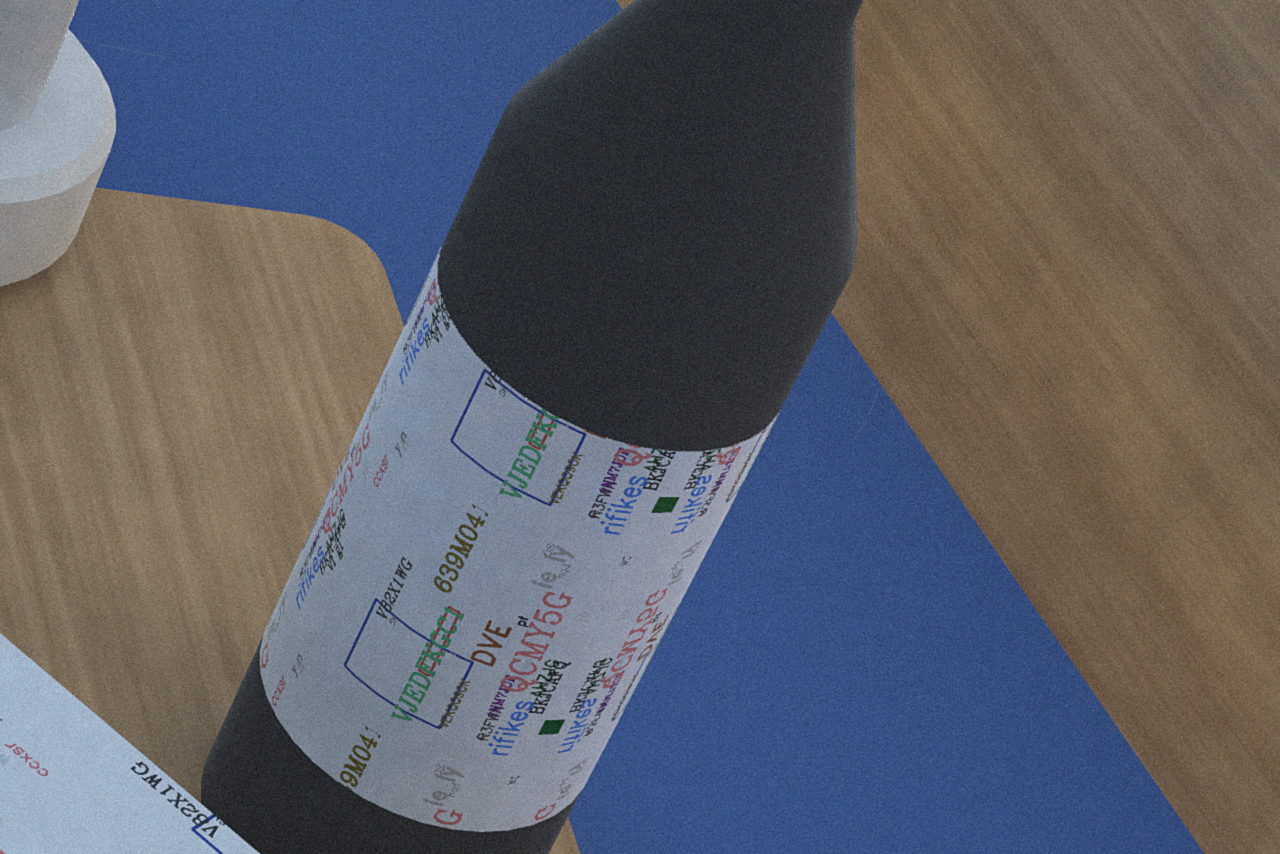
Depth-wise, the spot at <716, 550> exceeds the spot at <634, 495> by 0.232 meters.
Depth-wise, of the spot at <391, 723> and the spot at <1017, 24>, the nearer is the spot at <391, 723>.
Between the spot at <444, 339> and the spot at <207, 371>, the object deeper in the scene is the spot at <207, 371>.
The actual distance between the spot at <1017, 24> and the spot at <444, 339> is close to 0.440 meters.
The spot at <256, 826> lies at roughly 1.114 meters from the camera.
